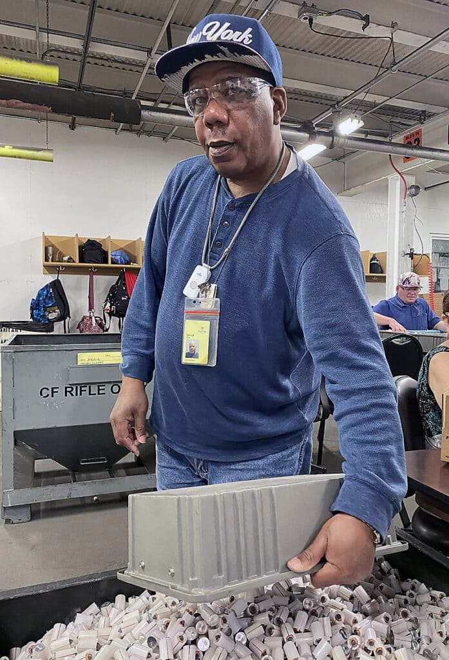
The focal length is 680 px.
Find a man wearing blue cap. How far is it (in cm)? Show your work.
Location: (257, 307)
Edges: (201, 22), (316, 584)
Apparent size = sqrt((316 - 201)**2 + (584 - 22)**2) = 574 px
Actual size ~ 107.8 cm
Depth = focal length * actual size / apparent size = 680 * 107.8 / 574 = 127.7 cm
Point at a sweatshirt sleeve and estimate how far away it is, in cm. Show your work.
Location: (354, 380)
Edges: (325, 240), (386, 533)
Apparent size = sqrt((386 - 325)**2 + (533 - 240)**2) = 299 px
Actual size ~ 48.8 cm
Depth = focal length * actual size / apparent size = 680 * 48.8 / 299 = 111.0 cm
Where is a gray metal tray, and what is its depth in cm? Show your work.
Location: (226, 533)
Edges: (117, 573), (406, 544)
Apparent size = sqrt((406 - 117)**2 + (573 - 544)**2) = 290 px
Actual size ~ 47.0 cm
Depth = focal length * actual size / apparent size = 680 * 47.0 / 290 = 110.2 cm
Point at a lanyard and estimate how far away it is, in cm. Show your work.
Location: (241, 225)
Edges: (201, 262), (284, 144)
Apparent size = sqrt((284 - 201)**2 + (262 - 144)**2) = 144 px
Actual size ~ 27.5 cm
Depth = focal length * actual size / apparent size = 680 * 27.5 / 144 = 129.9 cm
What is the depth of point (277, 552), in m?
1.106
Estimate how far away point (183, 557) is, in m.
1.083
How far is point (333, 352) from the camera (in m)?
1.128
